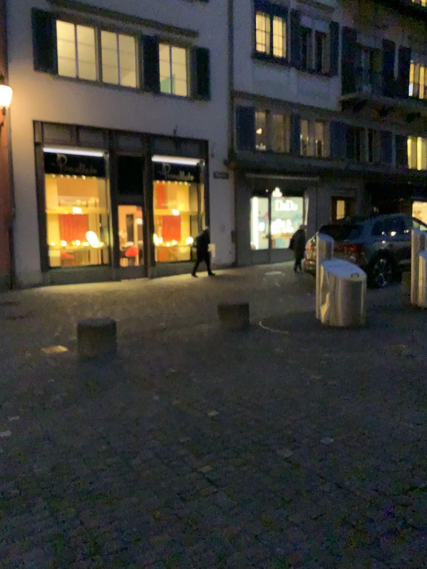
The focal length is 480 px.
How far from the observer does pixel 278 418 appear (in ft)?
11.5

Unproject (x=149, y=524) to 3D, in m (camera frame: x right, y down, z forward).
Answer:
(-0.30, 1.17, 2.25)

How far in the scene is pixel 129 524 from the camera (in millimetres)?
2262

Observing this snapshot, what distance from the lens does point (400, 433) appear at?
10.2 ft

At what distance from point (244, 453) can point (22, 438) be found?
1.58m

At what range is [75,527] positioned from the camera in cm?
226

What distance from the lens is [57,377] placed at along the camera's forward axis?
479 centimetres

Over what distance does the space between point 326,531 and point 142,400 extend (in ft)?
7.26

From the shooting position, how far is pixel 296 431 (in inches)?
128

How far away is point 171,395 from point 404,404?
1.89 meters

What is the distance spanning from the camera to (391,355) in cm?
496

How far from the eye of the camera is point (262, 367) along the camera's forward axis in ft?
16.0

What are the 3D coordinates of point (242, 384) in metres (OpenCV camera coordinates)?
(0.27, 0.97, 4.35)

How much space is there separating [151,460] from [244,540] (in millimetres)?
965

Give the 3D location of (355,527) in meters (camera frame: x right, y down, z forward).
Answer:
(0.65, 1.14, 2.18)

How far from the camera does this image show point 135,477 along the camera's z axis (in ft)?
8.88
